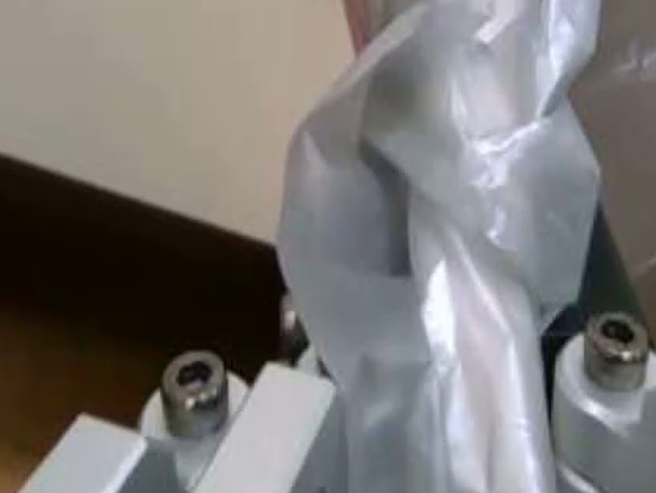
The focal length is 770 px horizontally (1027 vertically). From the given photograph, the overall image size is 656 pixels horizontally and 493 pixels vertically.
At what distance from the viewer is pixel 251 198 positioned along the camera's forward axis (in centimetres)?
33.8

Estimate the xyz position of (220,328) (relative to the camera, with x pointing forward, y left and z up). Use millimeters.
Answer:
(651, 88, -50)

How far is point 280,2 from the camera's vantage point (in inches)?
11.94

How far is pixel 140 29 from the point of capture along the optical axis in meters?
0.299

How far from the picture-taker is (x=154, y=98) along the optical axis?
311mm

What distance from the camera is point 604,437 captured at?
95mm

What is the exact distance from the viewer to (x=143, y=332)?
24.17 inches

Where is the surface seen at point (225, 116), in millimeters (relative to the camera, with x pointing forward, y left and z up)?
(320, 43, 41)

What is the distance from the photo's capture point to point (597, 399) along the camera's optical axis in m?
0.097

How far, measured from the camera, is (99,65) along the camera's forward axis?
0.302 metres

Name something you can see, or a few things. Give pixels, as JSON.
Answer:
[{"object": "garbage bag", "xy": [492, 101]}]
